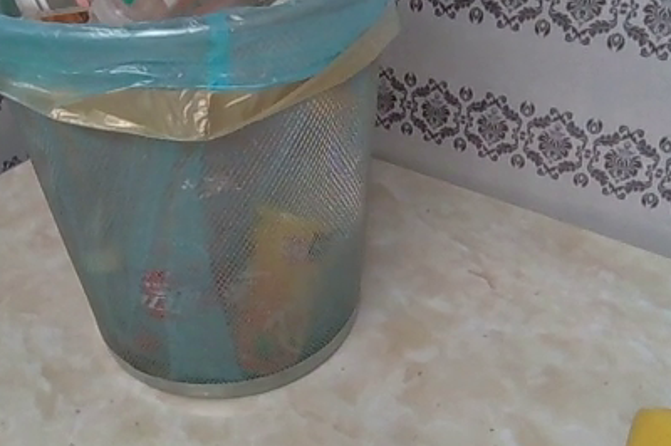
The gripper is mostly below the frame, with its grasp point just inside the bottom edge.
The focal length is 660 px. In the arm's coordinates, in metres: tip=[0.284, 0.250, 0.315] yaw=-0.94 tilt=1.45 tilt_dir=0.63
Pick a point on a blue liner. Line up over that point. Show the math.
Blue liner: pixel (180, 37)
Going straight down, the gripper lands: below the picture
Error right in the picture: about -0.051 m
Error up in the picture: about 0.220 m
Picture right, in the arm's axes = (cos(yaw), sin(yaw)) = (cos(-0.94), sin(-0.94)) = (0.590, -0.808)
Picture up, in the arm's axes = (-sin(yaw), cos(yaw)) = (0.808, 0.590)
Move = error right * picture right + error up * picture up = -0.051 * (0.590, -0.808) + 0.220 * (0.808, 0.590) = (0.148, 0.171) m
Goal = tip + move = (0.284, 0.250) + (0.148, 0.171) = (0.432, 0.421) m
Length of the move = sqrt(0.148^2 + 0.171^2) = 0.226 m
Lined up before the move (within 0.02 m)? 0.226 >= 0.02, so no
